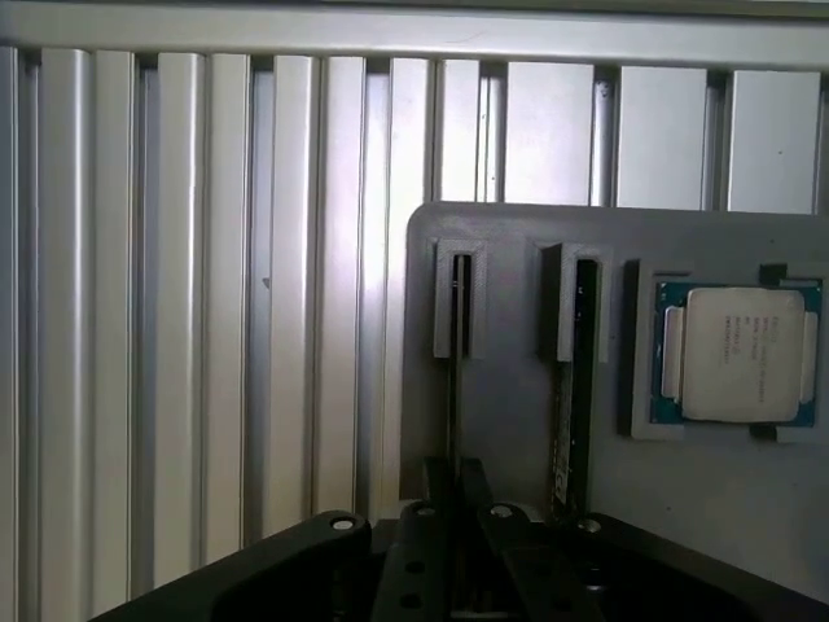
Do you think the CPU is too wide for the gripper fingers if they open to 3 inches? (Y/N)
N
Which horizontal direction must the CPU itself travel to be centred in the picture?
Left
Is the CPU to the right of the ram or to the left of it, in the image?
Right
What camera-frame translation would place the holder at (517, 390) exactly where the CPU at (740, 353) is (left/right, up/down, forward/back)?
Right: 2.6 inches, then up: 0.5 inches, then back: 0.5 inches
